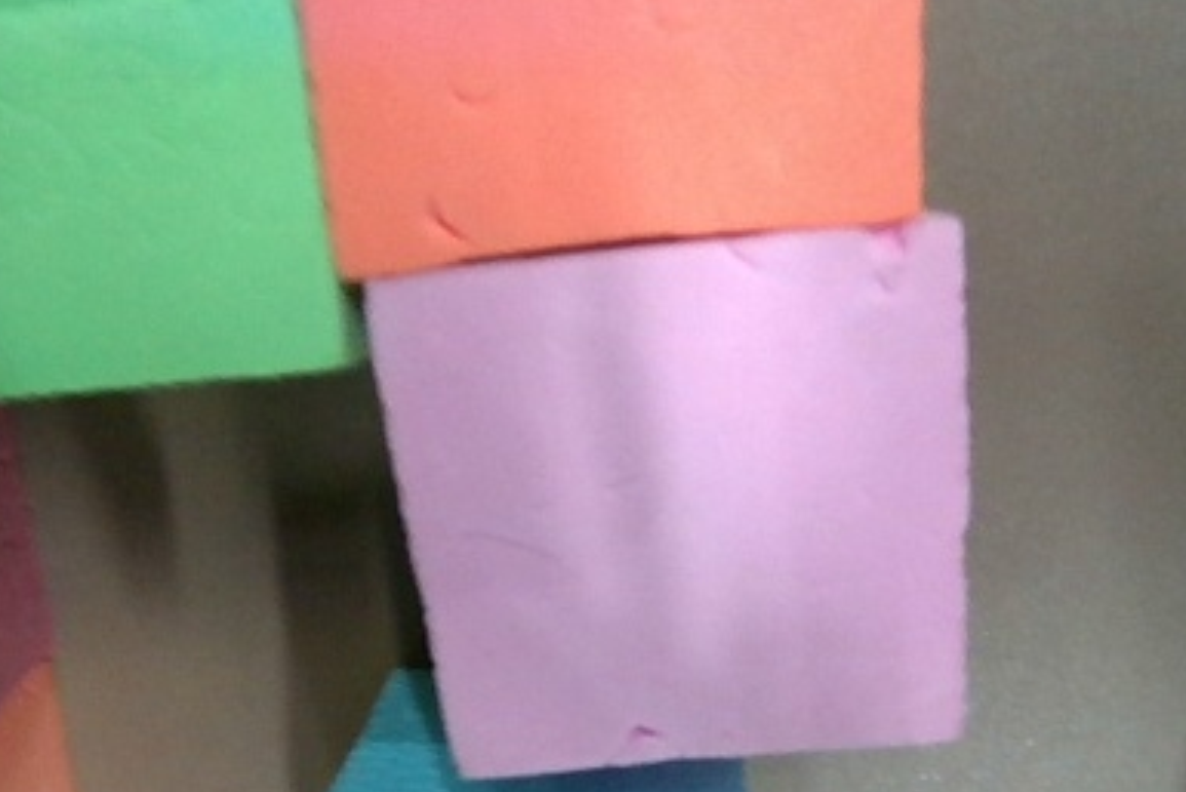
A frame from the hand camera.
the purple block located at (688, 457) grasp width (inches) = 2.4
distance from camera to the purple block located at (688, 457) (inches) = 5.1
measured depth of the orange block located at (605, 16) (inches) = 4.6
